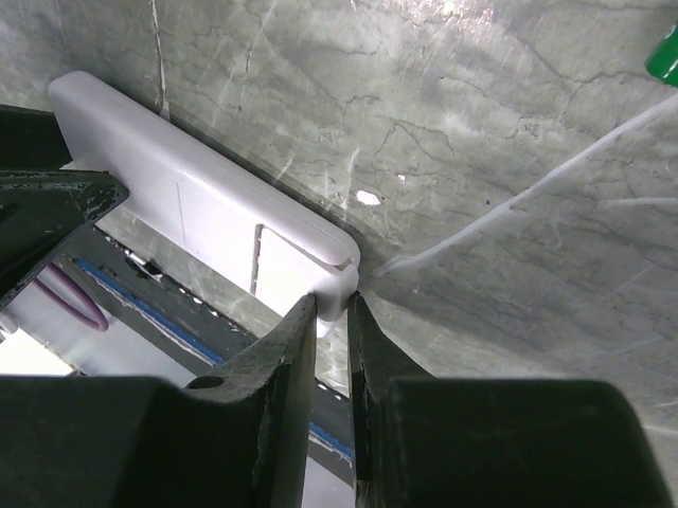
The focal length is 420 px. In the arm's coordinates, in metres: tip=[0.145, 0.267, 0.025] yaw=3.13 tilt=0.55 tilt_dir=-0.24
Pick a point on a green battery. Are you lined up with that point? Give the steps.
Green battery: at (662, 62)
Spot straight below the gripper: (331, 303)
Offset right in the picture ≈ 0.063 m
Offset up in the picture ≈ 0.092 m
Picture right, in the arm's axes = (cos(yaw), sin(yaw)) = (cos(3.13), sin(3.13)) = (-1.000, 0.012)
Picture up, in the arm's axes = (-sin(yaw), cos(yaw)) = (-0.012, -1.000)
Move = offset right × picture right + offset up × picture up = 0.063 × (-1.000, 0.012) + 0.092 × (-0.012, -1.000) = (-0.064, -0.091) m
Target = tip + move = (0.145, 0.267) + (-0.064, -0.091) = (0.081, 0.176) m
Distance to move = √((-0.064)² + (-0.091)²) = 0.111 m
Lined up (within 0.02 m)? 0.111 ≥ 0.02, so no
